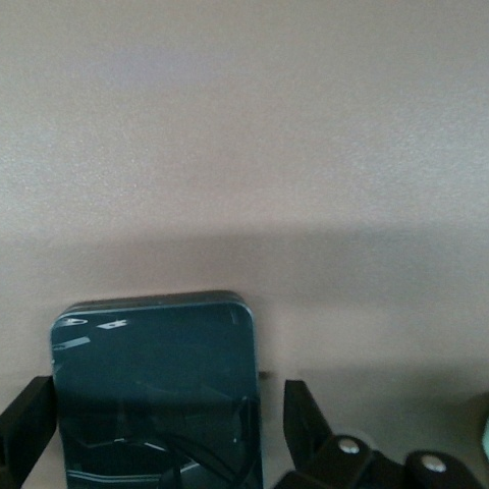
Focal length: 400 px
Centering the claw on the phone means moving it 0.4cm to the left and 1.8cm up.
